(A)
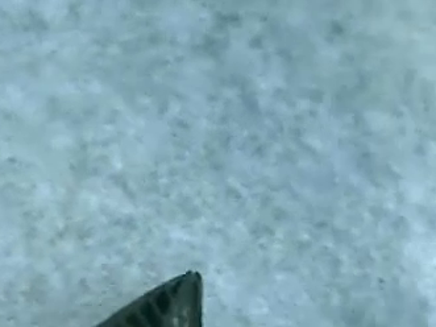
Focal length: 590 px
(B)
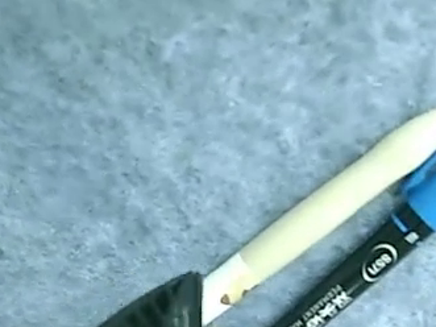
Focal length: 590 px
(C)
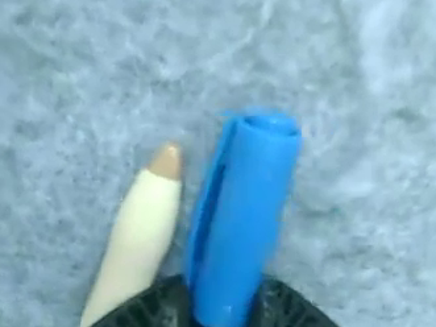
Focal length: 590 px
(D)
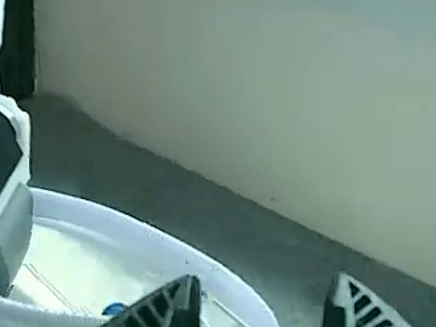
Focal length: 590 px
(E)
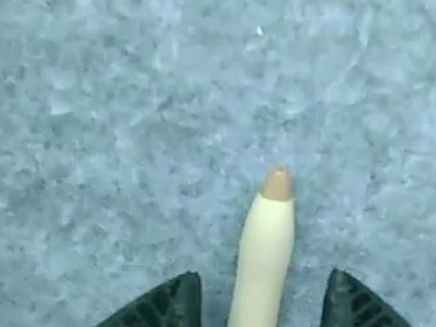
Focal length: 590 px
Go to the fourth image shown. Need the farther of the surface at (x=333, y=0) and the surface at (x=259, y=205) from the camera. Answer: surface at (x=259, y=205)
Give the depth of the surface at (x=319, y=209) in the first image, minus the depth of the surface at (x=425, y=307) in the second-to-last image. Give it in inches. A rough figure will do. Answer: -13
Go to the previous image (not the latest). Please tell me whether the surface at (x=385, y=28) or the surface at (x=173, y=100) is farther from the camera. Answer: surface at (x=173, y=100)
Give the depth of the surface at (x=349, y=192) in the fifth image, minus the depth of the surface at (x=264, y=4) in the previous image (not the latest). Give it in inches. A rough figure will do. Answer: -16
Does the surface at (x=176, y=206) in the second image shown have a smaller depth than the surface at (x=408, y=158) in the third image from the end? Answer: No.
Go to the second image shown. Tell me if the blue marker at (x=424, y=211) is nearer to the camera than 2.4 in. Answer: No.
